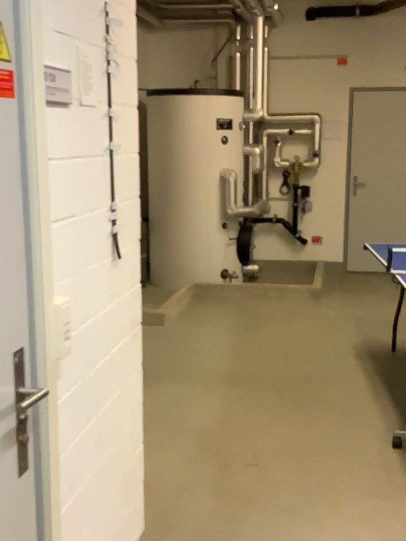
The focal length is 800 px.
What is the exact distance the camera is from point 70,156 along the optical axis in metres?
2.05

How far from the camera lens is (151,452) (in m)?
3.86

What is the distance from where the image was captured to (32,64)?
5.68 ft

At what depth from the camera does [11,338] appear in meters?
1.67

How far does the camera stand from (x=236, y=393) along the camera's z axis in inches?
185

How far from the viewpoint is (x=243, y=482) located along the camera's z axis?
3.55 m

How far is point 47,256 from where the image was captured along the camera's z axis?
6.09ft

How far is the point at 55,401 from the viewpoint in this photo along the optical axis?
6.53ft

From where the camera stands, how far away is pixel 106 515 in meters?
2.34
